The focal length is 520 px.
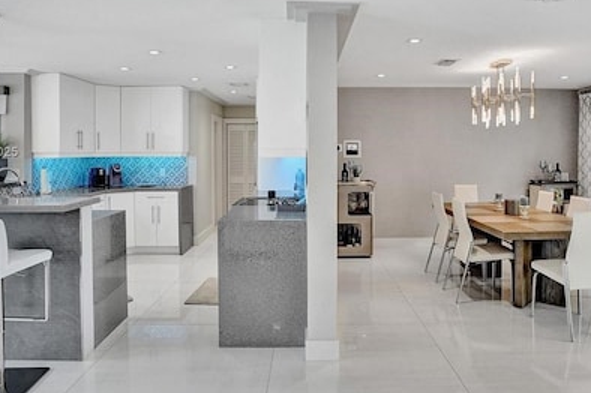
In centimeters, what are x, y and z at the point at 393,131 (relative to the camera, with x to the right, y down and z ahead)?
(151, -101, 795)

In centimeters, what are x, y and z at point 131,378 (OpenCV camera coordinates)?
(-102, 113, 341)

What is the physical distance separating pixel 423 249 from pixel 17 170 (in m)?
5.35

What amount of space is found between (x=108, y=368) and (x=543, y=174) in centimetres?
686

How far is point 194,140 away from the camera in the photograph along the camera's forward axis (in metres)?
7.87

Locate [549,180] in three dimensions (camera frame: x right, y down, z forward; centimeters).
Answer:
(386, -25, 790)

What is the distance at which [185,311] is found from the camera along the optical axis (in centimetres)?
482

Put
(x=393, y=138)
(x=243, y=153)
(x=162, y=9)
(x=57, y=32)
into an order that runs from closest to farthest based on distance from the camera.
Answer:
(x=162, y=9)
(x=57, y=32)
(x=393, y=138)
(x=243, y=153)

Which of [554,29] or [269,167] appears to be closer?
[554,29]

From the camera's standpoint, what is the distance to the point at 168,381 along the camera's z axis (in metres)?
3.35

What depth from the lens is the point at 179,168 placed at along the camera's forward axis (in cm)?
768

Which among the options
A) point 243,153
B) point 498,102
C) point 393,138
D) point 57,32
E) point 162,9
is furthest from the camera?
point 243,153

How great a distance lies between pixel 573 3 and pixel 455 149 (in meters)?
4.76

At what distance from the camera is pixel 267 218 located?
3948 millimetres

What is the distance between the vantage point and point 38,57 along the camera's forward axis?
17.1 ft

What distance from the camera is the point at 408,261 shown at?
22.1 ft

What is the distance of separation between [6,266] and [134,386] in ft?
3.39

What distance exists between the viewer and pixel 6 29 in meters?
4.03

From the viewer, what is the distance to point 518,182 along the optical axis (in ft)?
26.4

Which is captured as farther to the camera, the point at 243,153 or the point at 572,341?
the point at 243,153

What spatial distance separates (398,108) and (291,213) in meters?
4.34

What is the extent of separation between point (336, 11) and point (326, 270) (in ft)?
5.80

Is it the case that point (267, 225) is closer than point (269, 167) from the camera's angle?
Yes
